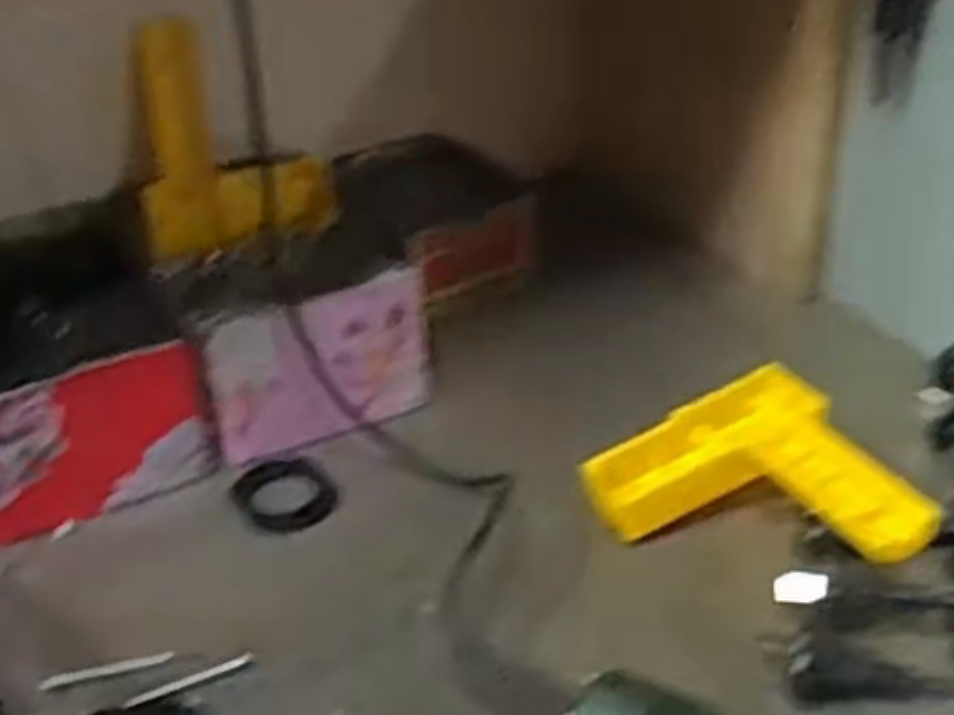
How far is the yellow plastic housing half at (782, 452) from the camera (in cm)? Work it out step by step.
Endpoints: (579, 474), (938, 504)
True size ~ 17.4 cm
Size in the image = sqrt((938 - 579)**2 + (504 - 474)**2) = 360 px
Focal length ~ 1210 px
Depth = focal length * true size / size in the image = 1210 * 17.4 / 360 = 58.5 cm
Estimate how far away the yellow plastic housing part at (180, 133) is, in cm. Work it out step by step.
Endpoints: (171, 16), (171, 263)
True size ~ 15.3 cm
Size in the image = 263 - 16 = 247 px
Depth = focal length * true size / size in the image = 1210 * 15.3 / 247 = 75.0 cm
